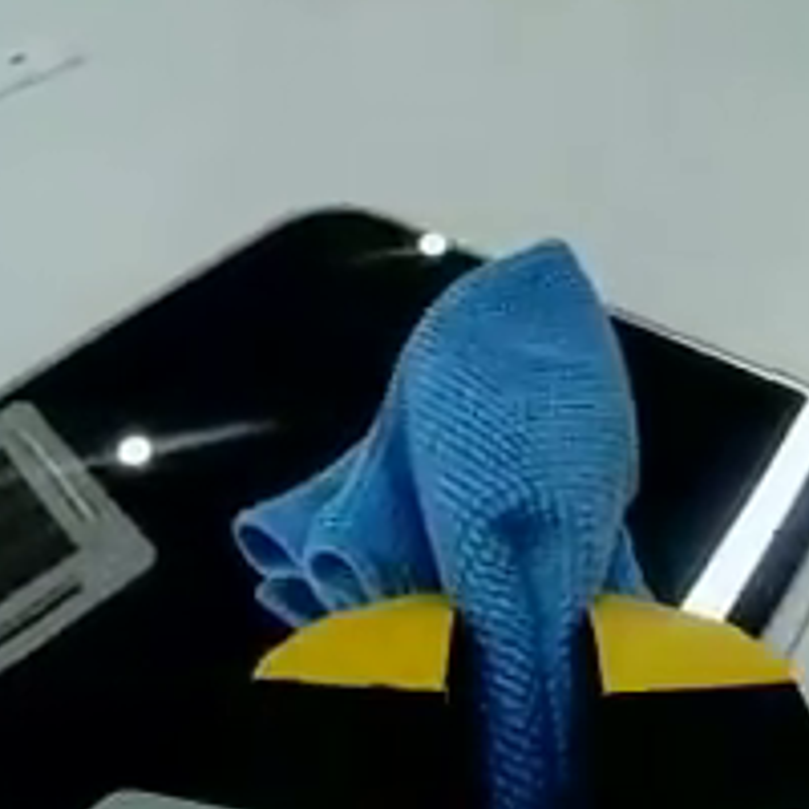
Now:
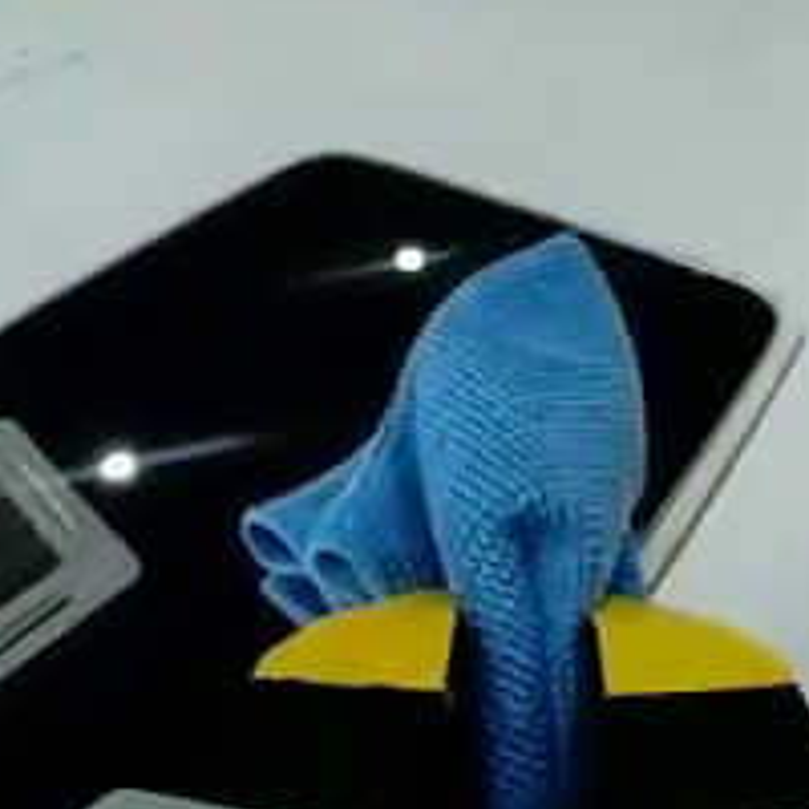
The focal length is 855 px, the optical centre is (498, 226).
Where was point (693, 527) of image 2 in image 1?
hidden
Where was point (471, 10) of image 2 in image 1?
[499, 17]
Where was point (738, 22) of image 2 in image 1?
[786, 36]
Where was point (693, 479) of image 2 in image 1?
hidden
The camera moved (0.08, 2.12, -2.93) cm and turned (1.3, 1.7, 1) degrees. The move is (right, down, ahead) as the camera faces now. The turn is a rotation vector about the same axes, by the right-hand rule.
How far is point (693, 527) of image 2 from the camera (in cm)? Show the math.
In image 1: hidden, so can't triangulate
Depth ≈ 15.1 cm
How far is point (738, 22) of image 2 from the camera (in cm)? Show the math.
In image 1: (786, 36)
Lens distortion: too large to triangulate
Depth ≈ 41.9 cm
